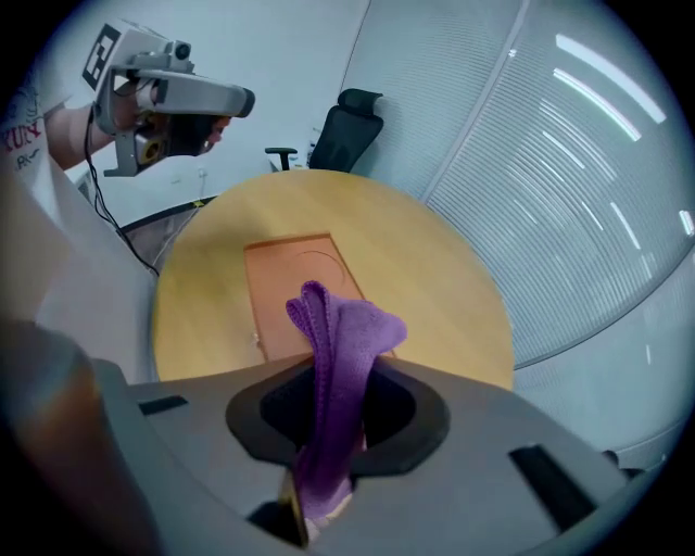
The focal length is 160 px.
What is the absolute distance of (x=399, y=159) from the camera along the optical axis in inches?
35.24

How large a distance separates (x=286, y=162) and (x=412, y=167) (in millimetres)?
932

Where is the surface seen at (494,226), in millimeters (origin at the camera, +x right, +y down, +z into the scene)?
(696, -231, 601)

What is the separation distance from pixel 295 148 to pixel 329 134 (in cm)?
64.8

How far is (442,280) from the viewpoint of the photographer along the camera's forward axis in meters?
0.428

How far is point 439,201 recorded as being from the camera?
2.591ft

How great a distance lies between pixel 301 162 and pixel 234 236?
59.81 inches

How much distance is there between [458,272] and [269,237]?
56.7 centimetres

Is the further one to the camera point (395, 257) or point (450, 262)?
point (450, 262)

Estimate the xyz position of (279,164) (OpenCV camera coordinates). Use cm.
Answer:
(-62.4, -103.0, 129.2)

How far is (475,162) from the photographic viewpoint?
56.3cm

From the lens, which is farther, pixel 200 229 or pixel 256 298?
pixel 200 229

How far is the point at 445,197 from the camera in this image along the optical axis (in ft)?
2.467

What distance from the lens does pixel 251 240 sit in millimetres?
320

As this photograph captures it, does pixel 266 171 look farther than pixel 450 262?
Yes

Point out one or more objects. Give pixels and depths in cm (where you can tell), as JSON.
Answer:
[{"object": "box", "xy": [288, 286], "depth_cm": 21.1}, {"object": "cloth", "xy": [339, 323]}]

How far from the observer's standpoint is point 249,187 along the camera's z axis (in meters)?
0.432

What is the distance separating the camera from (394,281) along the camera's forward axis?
369 mm
